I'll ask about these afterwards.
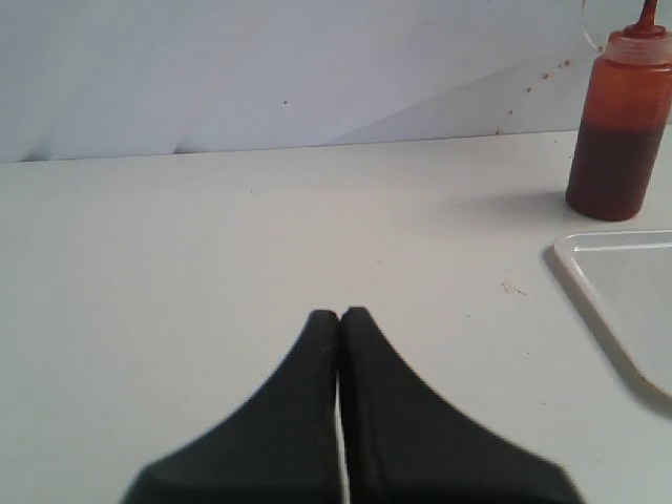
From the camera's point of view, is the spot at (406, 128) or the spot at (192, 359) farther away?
Looks like the spot at (406, 128).

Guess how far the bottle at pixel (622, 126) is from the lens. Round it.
The depth is 47 centimetres.

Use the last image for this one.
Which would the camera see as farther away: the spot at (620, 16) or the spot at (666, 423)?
The spot at (620, 16).

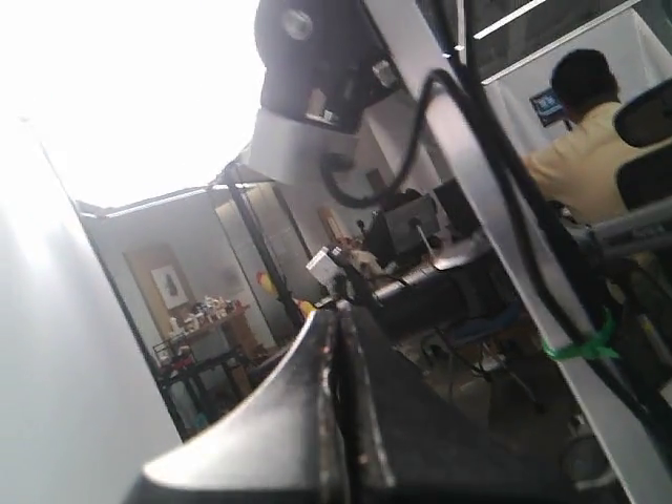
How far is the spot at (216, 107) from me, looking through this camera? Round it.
Roughly 97 centimetres.

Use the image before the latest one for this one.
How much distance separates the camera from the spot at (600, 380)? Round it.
Around 34 centimetres.

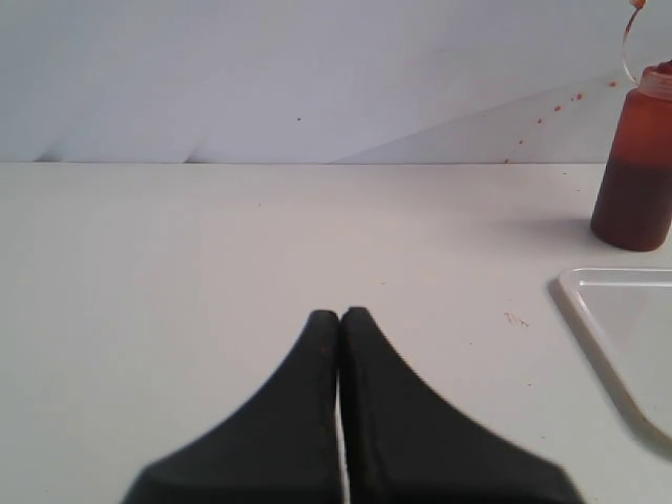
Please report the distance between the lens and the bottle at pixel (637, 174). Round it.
48 centimetres, roughly.

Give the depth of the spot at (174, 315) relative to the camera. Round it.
About 42 centimetres from the camera.

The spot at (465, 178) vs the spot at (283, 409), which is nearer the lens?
That would be the spot at (283, 409).

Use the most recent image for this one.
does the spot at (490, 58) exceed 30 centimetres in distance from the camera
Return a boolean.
True

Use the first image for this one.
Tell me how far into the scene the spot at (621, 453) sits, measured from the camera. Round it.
Around 29 centimetres.

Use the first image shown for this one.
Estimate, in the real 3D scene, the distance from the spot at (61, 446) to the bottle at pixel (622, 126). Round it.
I'd say 51 centimetres.

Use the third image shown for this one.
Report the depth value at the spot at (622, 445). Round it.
The depth is 32 centimetres.

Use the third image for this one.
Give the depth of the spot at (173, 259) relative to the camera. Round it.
The camera is 49 centimetres from the spot at (173, 259).

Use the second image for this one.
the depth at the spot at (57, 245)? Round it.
That's 98 centimetres.

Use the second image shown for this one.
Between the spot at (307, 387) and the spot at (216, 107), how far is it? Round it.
Around 95 centimetres, point to point.

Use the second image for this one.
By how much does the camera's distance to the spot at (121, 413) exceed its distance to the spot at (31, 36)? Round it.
Estimated 20 centimetres.

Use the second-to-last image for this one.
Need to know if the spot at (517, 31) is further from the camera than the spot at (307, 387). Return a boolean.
True

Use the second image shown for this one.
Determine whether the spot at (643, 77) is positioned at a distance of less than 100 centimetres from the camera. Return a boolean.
False

